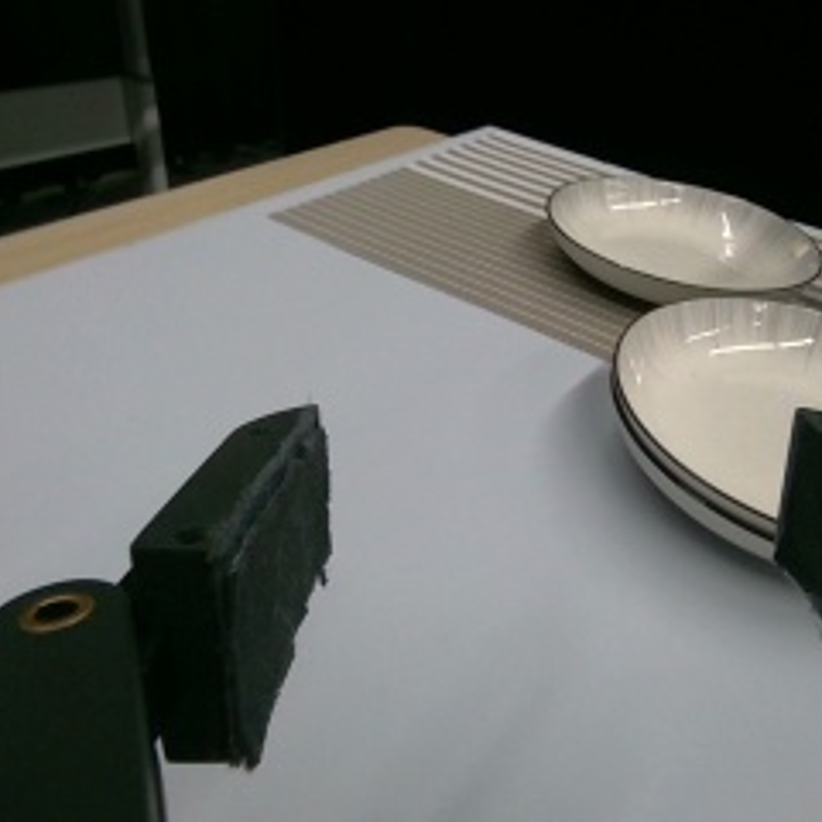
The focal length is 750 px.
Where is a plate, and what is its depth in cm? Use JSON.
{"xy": [673, 241], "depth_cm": 54.8}
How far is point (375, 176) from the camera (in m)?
0.578
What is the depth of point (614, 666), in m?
0.248
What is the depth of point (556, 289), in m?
0.461
